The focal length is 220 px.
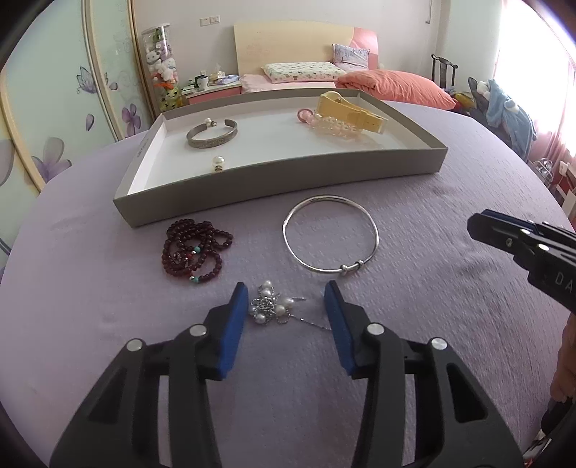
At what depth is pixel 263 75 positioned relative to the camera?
160.9cm

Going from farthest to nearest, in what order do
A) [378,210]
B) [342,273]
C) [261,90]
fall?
1. [261,90]
2. [378,210]
3. [342,273]

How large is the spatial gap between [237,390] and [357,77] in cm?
150.5

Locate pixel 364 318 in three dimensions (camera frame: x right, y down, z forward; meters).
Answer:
(0.032, 0.035, 0.084)

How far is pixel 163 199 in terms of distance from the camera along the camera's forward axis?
148 mm

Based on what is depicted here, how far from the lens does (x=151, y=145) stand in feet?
0.716

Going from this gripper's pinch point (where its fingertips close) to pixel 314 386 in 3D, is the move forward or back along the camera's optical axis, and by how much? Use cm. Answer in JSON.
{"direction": "back", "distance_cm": 3.7}

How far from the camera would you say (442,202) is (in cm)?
17.7

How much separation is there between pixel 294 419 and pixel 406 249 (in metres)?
0.132

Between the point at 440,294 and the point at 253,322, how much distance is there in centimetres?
12.4

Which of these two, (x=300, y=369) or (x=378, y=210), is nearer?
(x=300, y=369)

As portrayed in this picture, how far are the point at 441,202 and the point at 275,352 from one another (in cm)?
19.7

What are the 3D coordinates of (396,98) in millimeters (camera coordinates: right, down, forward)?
(611, -761, 951)

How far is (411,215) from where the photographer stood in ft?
0.543

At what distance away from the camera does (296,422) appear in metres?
0.081

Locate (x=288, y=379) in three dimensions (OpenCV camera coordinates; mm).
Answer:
(1, 74, 96)

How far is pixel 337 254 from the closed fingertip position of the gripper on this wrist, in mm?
42

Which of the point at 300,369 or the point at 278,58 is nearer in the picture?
the point at 300,369

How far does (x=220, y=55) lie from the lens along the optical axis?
4.708 feet

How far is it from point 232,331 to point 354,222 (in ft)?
0.385

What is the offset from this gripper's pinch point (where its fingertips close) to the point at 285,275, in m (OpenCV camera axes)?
(-0.001, -0.010, 0.004)

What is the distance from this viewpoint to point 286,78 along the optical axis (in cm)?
139.1

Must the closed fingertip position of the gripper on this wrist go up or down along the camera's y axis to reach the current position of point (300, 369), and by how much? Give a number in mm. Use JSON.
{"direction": "down", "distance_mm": 35}

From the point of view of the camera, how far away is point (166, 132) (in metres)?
0.269

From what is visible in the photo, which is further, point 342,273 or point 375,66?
point 375,66

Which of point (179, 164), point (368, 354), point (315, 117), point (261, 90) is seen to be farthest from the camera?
point (261, 90)

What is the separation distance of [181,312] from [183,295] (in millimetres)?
12
